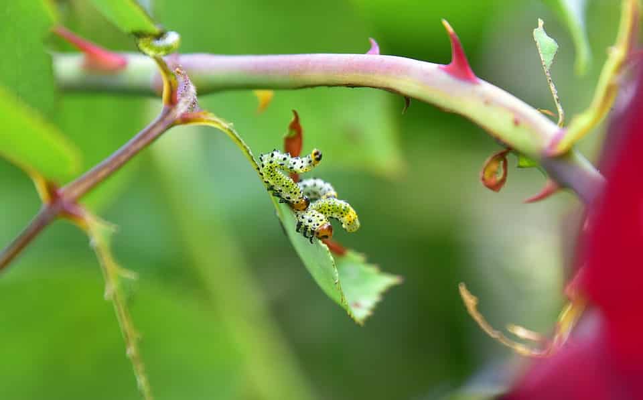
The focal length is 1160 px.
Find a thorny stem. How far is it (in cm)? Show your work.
Location: (355, 73)
Edge pixels: (53, 57), (592, 165)
Apparent size = sqrt((592 - 53)^2 + (165 - 57)^2) = 550 px
True size: about 6.4 cm
Depth = focal length * true size / apparent size = 1160 * 6.4 / 550 = 13.5 cm
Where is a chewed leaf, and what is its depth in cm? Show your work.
Location: (319, 252)
Edge pixels: (198, 113), (371, 312)
Apparent size = sqrt((371 - 198)^2 + (312 - 113)^2) = 264 px
True size: about 3.4 cm
Depth = focal length * true size / apparent size = 1160 * 3.4 / 264 = 14.9 cm
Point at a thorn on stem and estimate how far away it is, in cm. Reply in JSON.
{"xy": [457, 58], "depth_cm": 13.2}
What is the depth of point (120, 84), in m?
0.203
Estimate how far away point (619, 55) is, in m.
0.125
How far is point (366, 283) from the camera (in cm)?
16.9
